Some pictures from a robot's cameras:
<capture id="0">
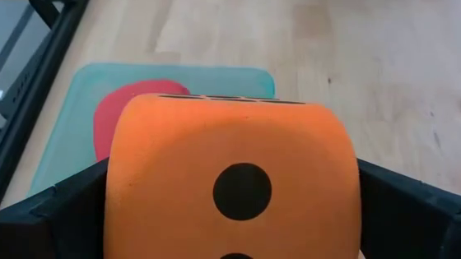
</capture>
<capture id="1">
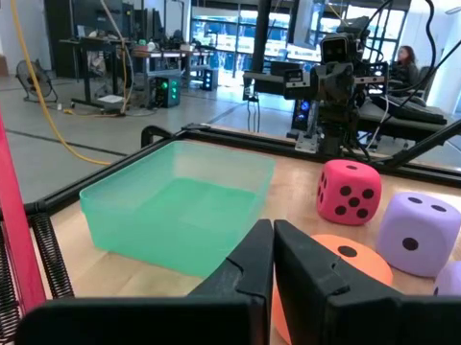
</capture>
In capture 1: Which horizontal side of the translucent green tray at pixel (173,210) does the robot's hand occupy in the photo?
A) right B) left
A
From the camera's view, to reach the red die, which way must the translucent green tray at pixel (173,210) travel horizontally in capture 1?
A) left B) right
B
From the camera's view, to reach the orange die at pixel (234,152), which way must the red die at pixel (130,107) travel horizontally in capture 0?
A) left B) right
B
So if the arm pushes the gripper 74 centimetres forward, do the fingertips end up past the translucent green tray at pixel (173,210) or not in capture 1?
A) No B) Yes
B
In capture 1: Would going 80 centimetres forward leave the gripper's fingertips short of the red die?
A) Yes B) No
B
